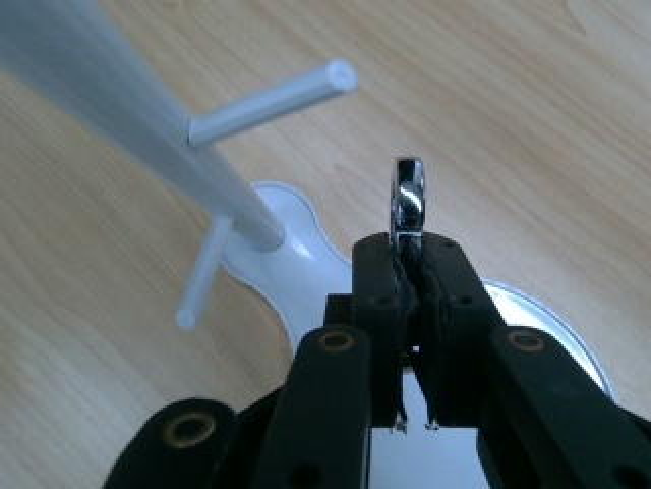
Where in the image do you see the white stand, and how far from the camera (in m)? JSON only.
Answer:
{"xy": [88, 84], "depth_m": 0.087}

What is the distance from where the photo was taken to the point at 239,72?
0.923 feet

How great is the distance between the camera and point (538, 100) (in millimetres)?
253

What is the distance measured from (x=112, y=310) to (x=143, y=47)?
166 mm

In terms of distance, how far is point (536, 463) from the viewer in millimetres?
53

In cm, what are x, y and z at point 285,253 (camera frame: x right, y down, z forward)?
(-2.1, 0.5, 24.3)

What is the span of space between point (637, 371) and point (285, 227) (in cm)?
20.4

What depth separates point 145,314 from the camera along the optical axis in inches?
10.20

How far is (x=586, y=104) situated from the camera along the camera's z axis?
24.9 centimetres

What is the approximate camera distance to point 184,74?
286 mm

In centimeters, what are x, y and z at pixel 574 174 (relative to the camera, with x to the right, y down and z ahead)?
(14.4, -4.1, 24.2)

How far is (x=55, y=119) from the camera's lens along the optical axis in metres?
0.291

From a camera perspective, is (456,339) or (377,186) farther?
(377,186)

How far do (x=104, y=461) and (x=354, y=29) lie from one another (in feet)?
0.943

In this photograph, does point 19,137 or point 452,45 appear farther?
point 19,137

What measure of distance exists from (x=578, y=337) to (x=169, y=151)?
206 mm

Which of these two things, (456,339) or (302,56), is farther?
(302,56)

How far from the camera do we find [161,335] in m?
0.256
